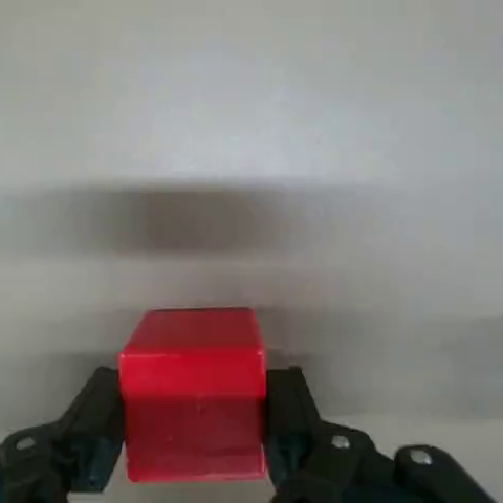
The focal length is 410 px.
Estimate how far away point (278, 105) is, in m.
0.169
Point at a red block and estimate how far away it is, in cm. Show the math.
Location: (193, 366)
Edge pixels: (122, 397), (265, 392)
Span in the image = √((265 − 122)² + (397 − 392)²) = 143 px
Actual span ≈ 4.3 cm
Distance from the camera = focal length × actual span / span in the image = 410 × 4.3 / 143 = 12.3 cm
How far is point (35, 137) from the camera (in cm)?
17.1
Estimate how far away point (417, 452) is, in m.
0.094
